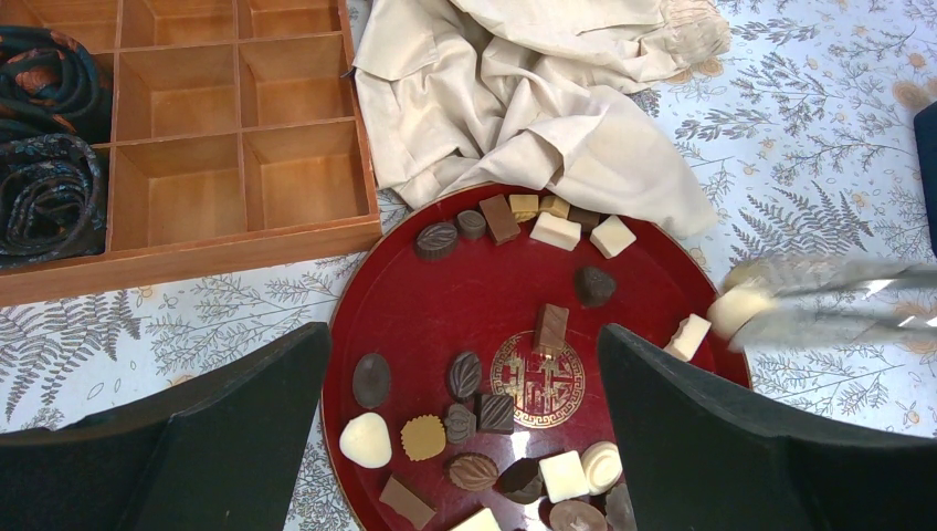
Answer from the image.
Prompt: If air were blown at the cloth at (x=56, y=87) from the photo's middle outward, which way would the cloth at (x=56, y=87) be pushed, left or right?
Response: Left.

Prompt: If I flick the cloth at (x=56, y=87) sideways toward whichever left-or-right border of the image is farthest, does it go left or right?
Response: Right.

